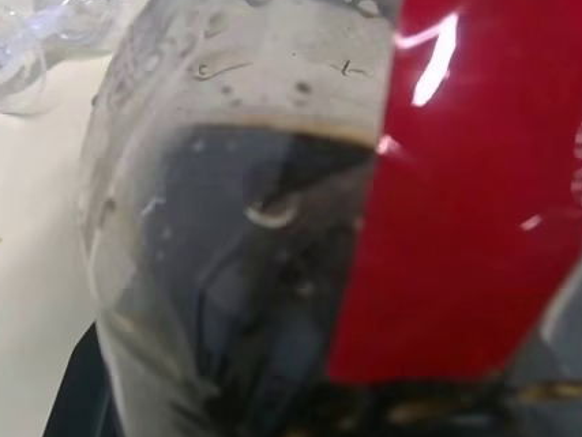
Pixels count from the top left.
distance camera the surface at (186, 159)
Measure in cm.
12 centimeters

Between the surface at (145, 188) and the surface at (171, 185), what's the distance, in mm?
8 millimeters

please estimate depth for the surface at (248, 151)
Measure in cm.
11 centimeters

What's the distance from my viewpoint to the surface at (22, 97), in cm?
31 centimeters

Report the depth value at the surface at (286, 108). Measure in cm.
12 centimeters

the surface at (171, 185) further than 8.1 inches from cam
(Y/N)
N

